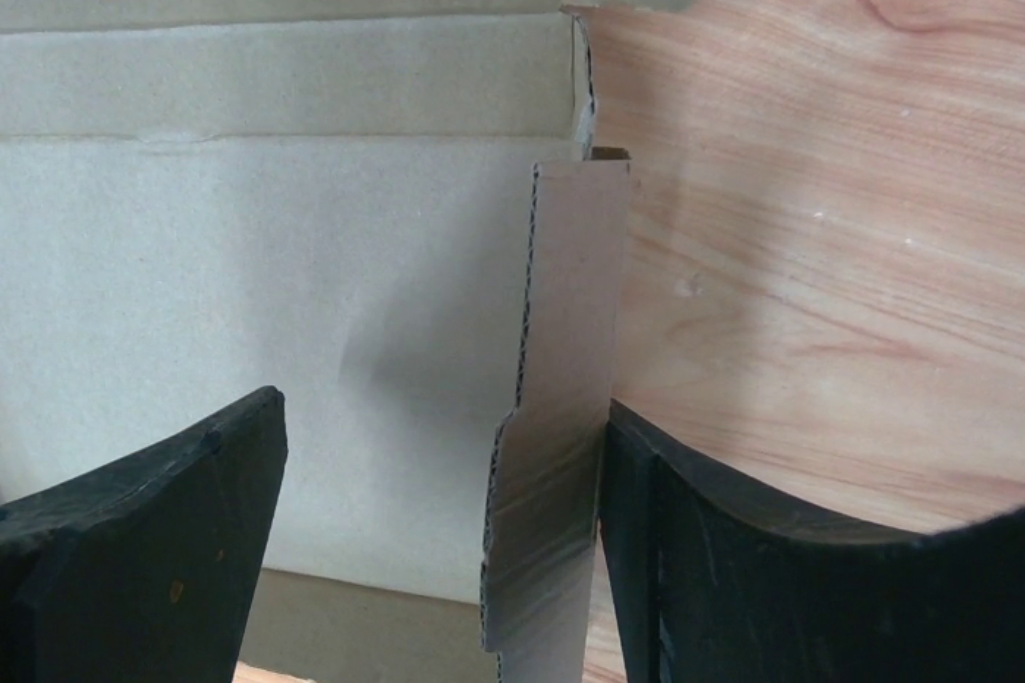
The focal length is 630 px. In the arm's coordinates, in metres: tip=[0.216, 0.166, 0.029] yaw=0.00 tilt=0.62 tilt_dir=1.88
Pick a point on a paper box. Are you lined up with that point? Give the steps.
Paper box: at (248, 185)
Spot straight below the gripper: (449, 382)
Offset right in the picture ~ -0.051 m
Offset up in the picture ~ 0.050 m
Picture right, in the arm's axes = (cos(yaw), sin(yaw)) = (cos(0.00), sin(0.00)) = (1.000, 0.000)
Picture up, in the arm's axes = (-sin(yaw), cos(yaw)) = (0.000, 1.000)
Move = offset right * picture right + offset up * picture up = -0.051 * (1.000, 0.000) + 0.050 * (0.000, 1.000) = (-0.051, 0.050) m
New position = tip + move = (0.216, 0.166) + (-0.051, 0.050) = (0.165, 0.216) m
Distance to move = sqrt((-0.051)**2 + 0.050**2) = 0.071 m
Lined up (within 0.02 m)? 0.071 >= 0.02, so no
